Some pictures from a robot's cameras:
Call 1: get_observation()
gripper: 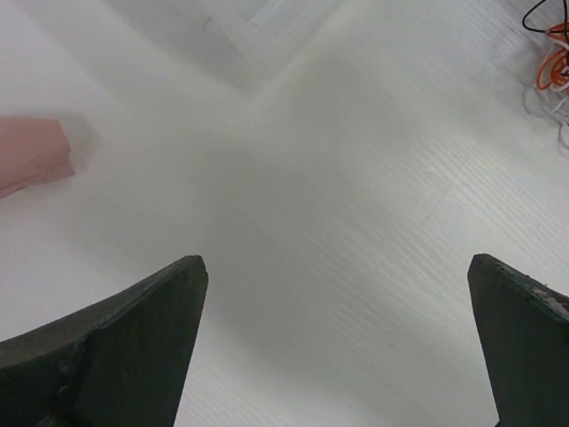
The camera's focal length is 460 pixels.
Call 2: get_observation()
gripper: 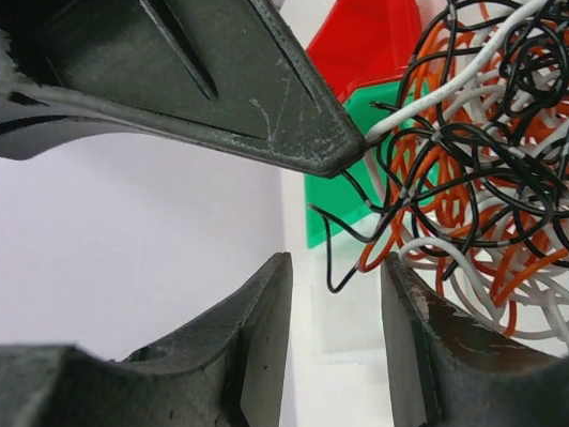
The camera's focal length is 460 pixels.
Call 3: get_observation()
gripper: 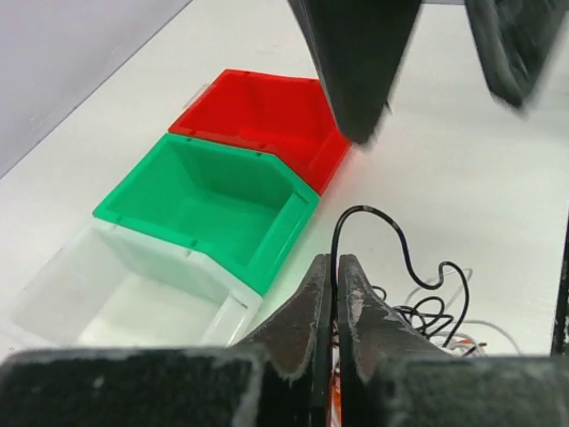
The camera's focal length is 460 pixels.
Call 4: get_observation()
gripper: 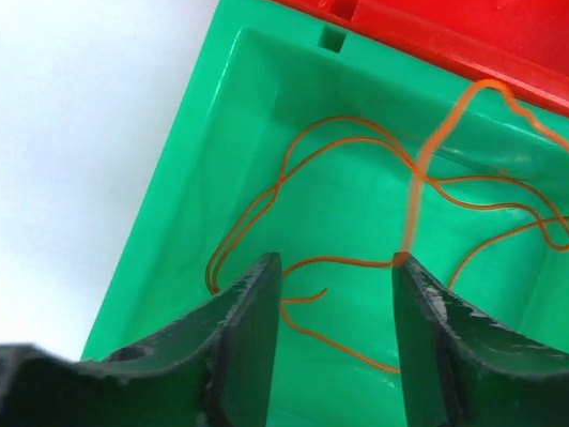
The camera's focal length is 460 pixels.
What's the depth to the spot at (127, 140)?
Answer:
Approx. 21.9 cm
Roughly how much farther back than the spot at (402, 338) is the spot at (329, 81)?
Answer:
Approx. 2.7 cm
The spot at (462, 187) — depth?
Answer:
Approx. 20.2 cm
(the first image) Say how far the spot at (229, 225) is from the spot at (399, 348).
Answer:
Approx. 12.7 cm
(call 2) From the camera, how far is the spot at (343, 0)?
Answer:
Approx. 46.7 cm
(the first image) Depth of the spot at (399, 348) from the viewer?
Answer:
Approx. 27.8 cm
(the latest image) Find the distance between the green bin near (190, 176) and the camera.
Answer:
Approx. 13.9 cm
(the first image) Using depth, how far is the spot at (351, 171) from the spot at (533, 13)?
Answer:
Approx. 15.5 cm
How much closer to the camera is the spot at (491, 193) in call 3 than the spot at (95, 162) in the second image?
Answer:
33.5 cm
